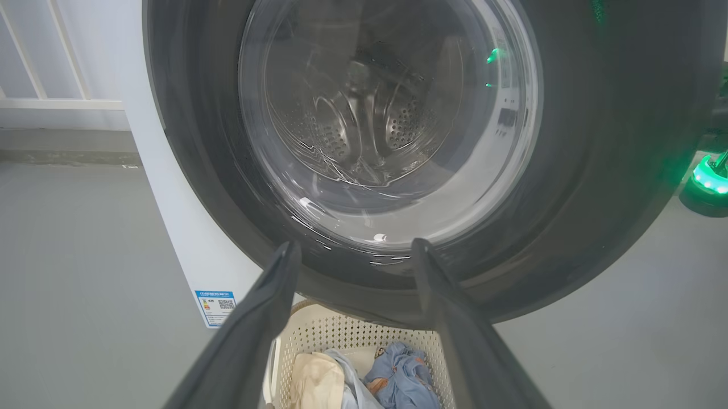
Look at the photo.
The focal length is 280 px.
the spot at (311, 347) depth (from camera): 51.9 cm
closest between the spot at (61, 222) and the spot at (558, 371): The spot at (558, 371)
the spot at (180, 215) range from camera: 40.8 cm
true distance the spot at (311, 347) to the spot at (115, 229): 70.0 cm
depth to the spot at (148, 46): 27.5 cm
